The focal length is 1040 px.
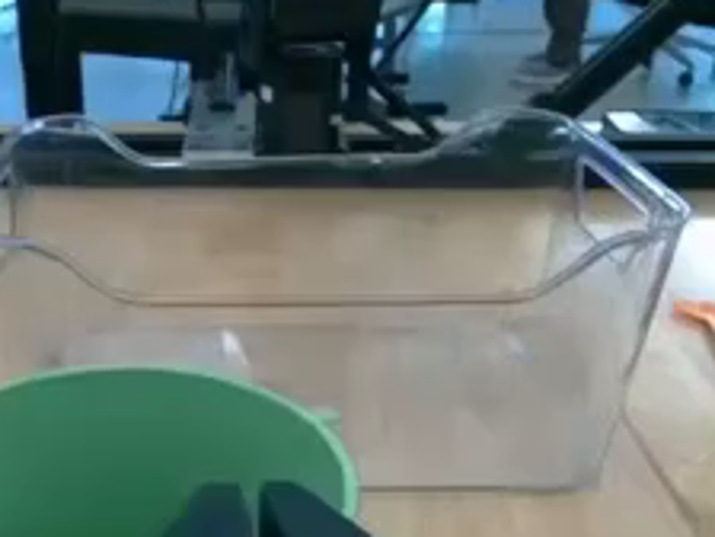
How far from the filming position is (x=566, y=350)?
14.83 inches

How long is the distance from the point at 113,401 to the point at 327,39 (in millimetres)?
561

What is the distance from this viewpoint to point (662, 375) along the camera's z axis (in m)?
0.51

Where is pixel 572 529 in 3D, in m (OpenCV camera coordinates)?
(0.076, 0.095, 0.392)

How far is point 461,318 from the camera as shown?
0.36 meters

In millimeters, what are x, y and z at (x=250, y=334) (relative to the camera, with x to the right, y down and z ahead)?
(-37, 22, 353)

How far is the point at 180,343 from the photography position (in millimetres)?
356

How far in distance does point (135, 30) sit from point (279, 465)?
1.01m

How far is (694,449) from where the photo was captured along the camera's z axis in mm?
452

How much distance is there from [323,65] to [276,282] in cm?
24.9

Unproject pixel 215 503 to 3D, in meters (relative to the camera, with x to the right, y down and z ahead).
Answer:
(-0.014, 0.023, 0.098)

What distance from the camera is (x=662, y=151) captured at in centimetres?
79.1

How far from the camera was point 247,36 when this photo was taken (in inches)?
27.29

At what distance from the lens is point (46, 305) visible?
34.9 centimetres

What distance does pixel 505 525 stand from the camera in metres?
0.39
